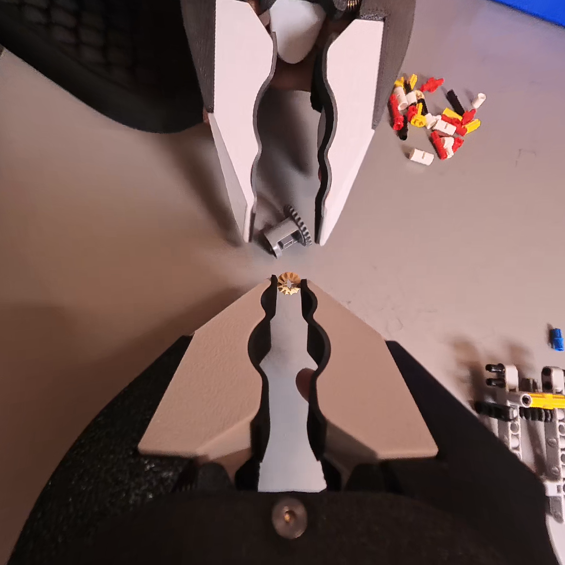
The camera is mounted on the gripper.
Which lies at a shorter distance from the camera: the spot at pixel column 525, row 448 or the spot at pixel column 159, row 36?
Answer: the spot at pixel column 525, row 448
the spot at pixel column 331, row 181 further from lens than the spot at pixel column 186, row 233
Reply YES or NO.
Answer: NO
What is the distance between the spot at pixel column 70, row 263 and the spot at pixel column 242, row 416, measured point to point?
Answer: 157 mm
